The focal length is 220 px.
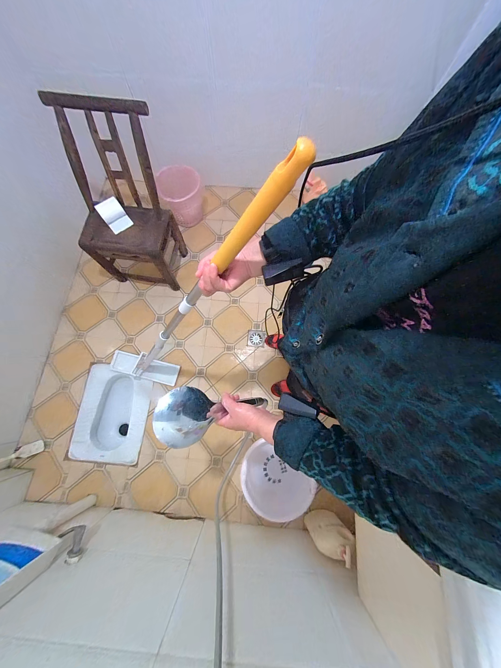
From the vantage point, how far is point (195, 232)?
5.010 feet

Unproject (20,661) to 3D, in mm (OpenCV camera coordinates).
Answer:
(-477, 679, 458)

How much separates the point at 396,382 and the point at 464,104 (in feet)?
0.714

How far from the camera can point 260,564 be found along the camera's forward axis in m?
0.764

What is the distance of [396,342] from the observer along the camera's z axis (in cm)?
18.7

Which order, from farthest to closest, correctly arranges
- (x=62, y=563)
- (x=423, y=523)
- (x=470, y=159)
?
(x=62, y=563) > (x=423, y=523) > (x=470, y=159)

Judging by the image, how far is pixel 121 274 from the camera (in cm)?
135.6

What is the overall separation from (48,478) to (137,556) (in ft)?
2.255

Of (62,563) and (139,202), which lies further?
(139,202)

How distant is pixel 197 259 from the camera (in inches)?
57.62

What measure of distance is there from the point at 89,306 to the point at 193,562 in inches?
57.11

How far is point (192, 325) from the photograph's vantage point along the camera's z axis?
133.1 centimetres

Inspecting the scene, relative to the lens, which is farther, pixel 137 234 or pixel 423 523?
pixel 137 234

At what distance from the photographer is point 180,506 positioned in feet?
3.430

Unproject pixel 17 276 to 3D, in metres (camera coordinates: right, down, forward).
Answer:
(-1.260, -0.312, 1.193)

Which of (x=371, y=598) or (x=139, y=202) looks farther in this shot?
(x=139, y=202)

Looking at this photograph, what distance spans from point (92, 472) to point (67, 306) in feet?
3.180

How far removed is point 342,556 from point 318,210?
42.24 inches

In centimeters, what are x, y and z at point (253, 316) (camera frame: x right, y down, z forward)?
(1.6, -10.7, 135.1)

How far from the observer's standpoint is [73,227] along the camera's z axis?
1255 mm

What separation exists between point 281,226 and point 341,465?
0.376 metres

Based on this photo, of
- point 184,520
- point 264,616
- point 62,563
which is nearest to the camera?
point 264,616

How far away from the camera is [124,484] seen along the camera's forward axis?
3.554 ft
